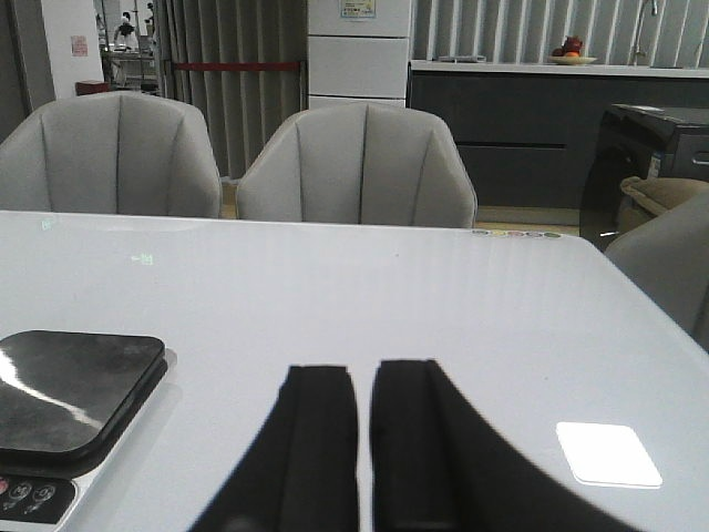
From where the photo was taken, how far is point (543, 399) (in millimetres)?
464

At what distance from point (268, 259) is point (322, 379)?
636 millimetres

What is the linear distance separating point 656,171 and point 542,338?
1.294m

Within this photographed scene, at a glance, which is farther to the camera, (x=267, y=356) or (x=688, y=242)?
(x=688, y=242)

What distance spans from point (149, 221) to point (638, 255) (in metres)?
0.726

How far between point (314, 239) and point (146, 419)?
17.18 inches

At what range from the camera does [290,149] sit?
112.3 centimetres

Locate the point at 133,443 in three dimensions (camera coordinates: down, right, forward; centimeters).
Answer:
(13.6, -15.6, 39.3)

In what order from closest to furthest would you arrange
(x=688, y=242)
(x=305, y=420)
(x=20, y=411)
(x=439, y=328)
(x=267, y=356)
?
(x=305, y=420) < (x=20, y=411) < (x=267, y=356) < (x=439, y=328) < (x=688, y=242)

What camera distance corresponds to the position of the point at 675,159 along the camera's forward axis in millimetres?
1570

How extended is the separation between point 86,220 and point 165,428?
0.570 meters

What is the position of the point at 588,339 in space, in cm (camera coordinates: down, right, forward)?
(8.9, 24.3, 56.2)

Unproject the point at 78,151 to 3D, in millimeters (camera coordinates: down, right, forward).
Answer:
(-211, -566, 1141)

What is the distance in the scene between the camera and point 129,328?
0.552 meters

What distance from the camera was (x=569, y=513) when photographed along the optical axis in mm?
68

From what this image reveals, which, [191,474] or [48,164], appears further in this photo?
[48,164]

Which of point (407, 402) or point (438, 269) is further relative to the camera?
point (438, 269)

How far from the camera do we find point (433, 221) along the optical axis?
1063 mm

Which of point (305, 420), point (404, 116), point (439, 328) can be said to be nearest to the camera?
point (305, 420)

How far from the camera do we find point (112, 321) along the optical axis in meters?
0.564

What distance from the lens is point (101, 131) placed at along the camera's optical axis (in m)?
1.154

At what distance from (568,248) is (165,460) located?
25.21 inches

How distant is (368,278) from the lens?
68.7 centimetres
